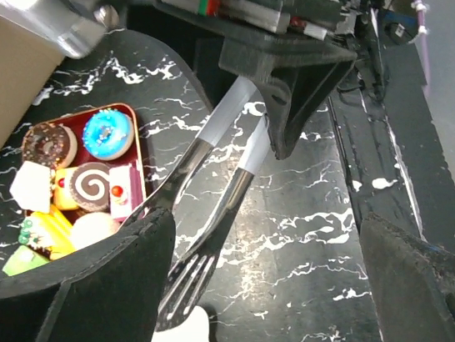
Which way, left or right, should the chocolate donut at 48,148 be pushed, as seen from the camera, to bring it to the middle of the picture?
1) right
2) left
1
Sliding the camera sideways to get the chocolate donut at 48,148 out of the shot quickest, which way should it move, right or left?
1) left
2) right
2
